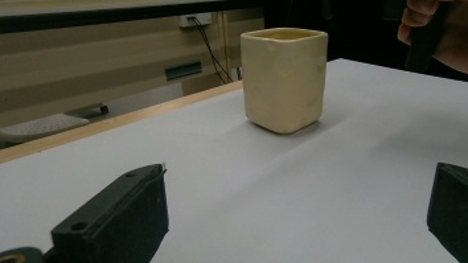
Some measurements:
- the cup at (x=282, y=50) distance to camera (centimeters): 29
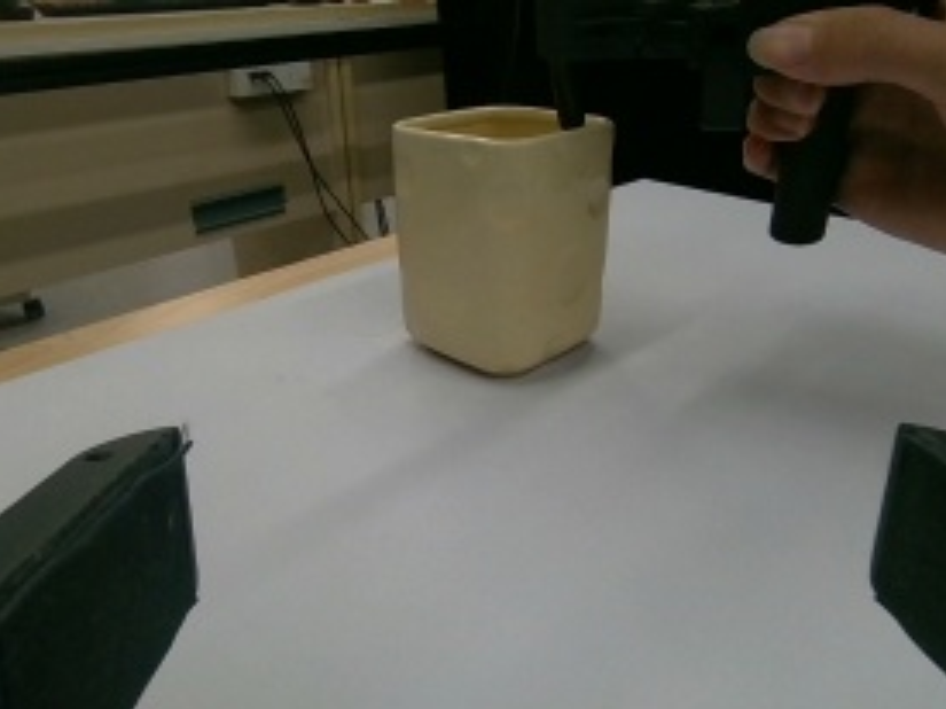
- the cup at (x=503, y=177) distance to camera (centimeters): 30
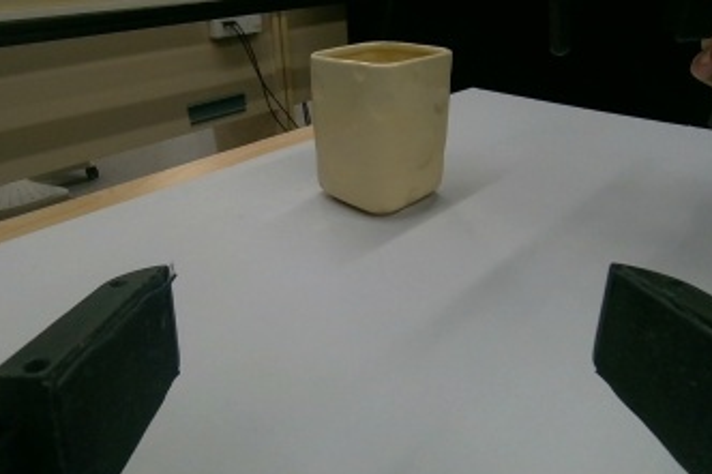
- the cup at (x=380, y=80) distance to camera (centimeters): 29
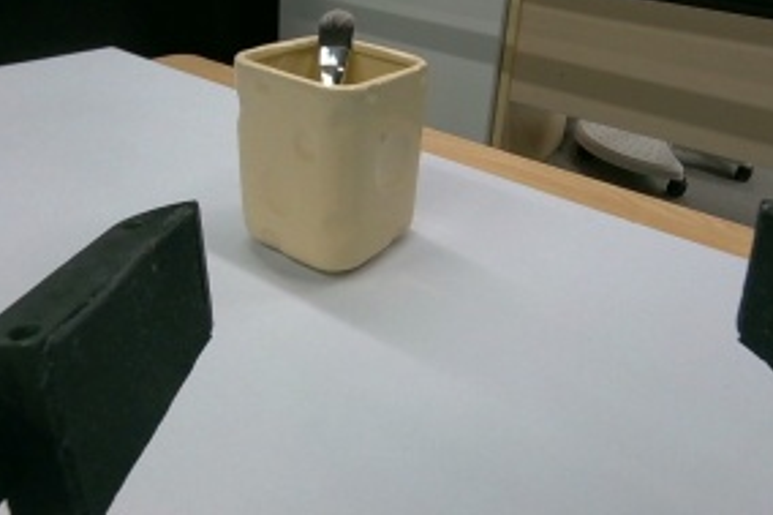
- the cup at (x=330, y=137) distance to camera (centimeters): 28
